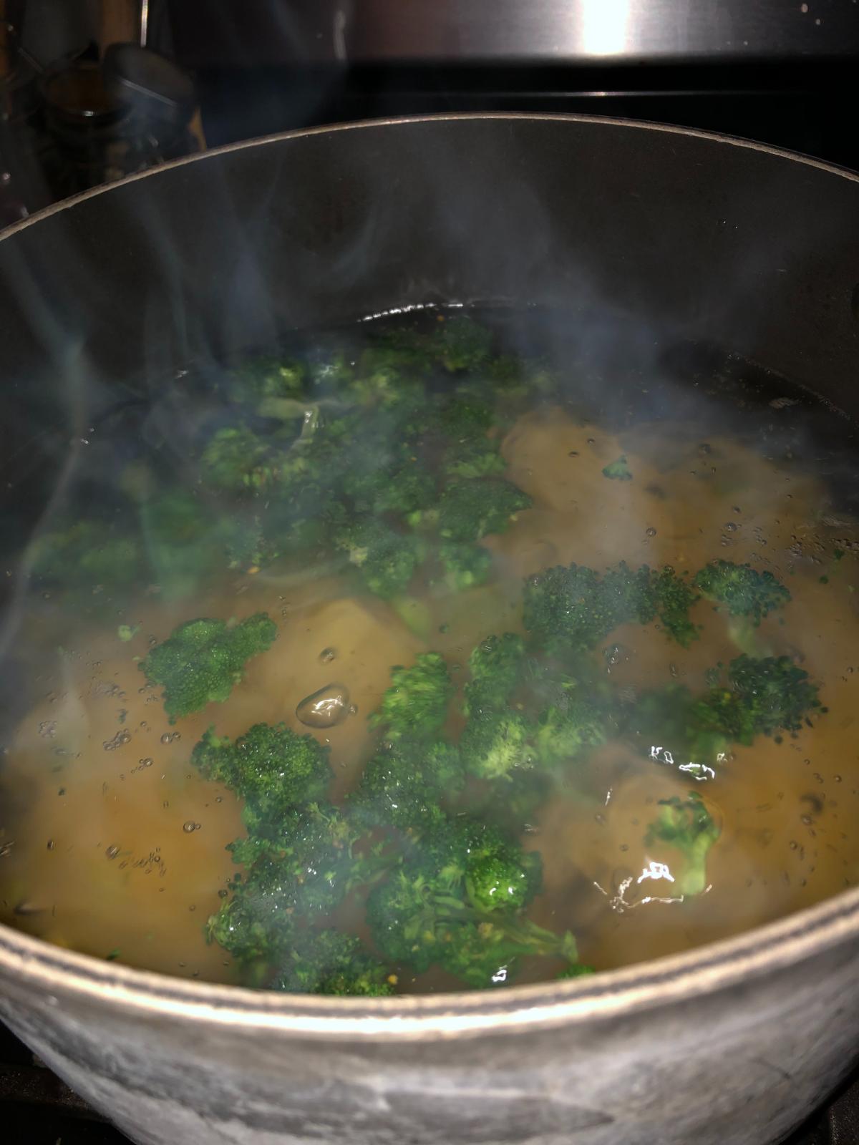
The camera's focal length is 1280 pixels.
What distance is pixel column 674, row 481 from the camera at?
42.0cm

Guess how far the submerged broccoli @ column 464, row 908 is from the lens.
32.3cm

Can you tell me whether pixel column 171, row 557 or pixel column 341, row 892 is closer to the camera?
Pixel column 341, row 892

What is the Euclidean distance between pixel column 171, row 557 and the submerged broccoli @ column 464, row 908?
15.2cm

